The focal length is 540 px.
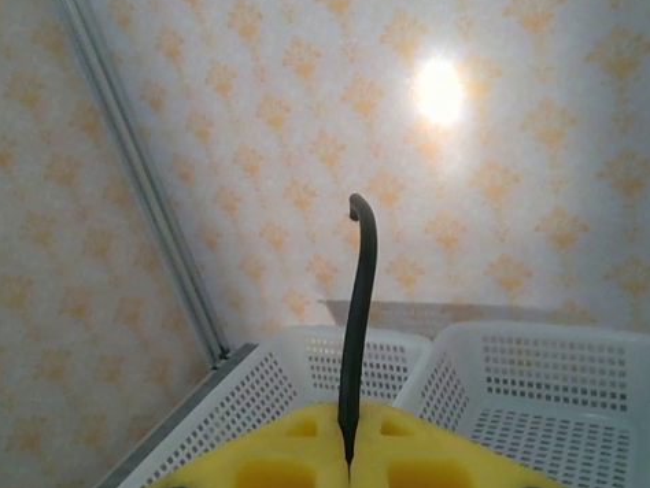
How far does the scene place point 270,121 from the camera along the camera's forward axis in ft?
2.433

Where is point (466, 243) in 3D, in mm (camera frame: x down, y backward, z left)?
(-1, -672, -180)

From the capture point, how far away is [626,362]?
1.900 feet

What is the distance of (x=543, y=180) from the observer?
22.94 inches

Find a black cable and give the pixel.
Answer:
[359,314]

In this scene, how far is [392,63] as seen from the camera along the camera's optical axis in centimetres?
61.1

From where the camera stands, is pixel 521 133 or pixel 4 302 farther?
pixel 4 302

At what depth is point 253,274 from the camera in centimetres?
91.3

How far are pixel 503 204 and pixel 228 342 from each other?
24.42 inches

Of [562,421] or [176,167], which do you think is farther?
[176,167]

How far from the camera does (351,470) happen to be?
7.0cm

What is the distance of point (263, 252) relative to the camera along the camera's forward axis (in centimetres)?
87.6

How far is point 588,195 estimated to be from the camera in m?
0.564

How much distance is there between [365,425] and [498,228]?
595 millimetres

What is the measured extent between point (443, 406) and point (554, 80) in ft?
1.271

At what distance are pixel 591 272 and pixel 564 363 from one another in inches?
4.47

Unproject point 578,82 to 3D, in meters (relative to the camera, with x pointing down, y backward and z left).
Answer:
(-0.162, -0.518, -0.254)

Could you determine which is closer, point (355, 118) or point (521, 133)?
point (521, 133)
